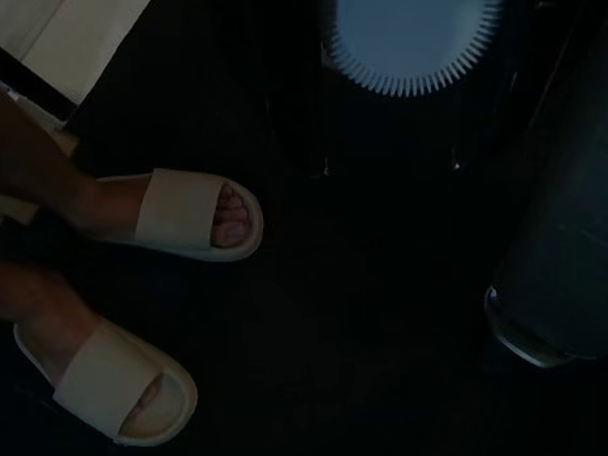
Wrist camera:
point column 418, row 416 camera range: 53 centimeters
depth of point column 68, row 343: 54 centimeters
depth reading for point column 228, row 211: 59 centimeters
depth to point column 362, row 362: 55 centimeters
viewer distance to point column 443, row 357: 54 centimeters
depth at point column 223, row 417: 55 centimeters
point column 128, row 374 camera depth: 53 centimeters
